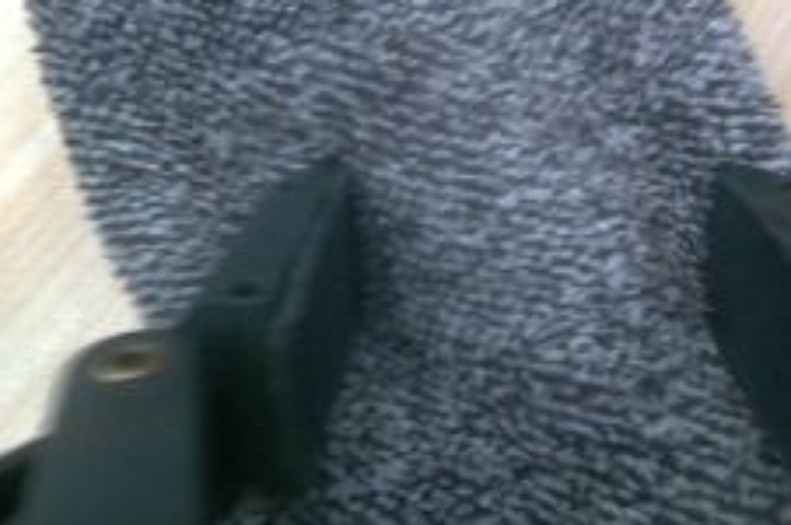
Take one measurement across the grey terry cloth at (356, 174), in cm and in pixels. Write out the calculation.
Real span ≈ 8.8 cm
Endpoints: (92, 206), (783, 125)
Apparent span = √((783 - 92)² + (206 - 125)²) = 696 px
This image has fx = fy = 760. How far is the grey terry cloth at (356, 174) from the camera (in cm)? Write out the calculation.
Distance from the camera = focal length · real span / apparent span = 760 · 8.8 / 696 = 9.6 cm
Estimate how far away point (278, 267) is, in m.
0.07
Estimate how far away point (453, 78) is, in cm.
9.9
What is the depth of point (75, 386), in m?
0.06
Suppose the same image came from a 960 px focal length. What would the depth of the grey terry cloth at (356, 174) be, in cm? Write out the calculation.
Distance from the camera = focal length · real span / apparent span = 960 · 8.8 / 696 = 12.1 cm
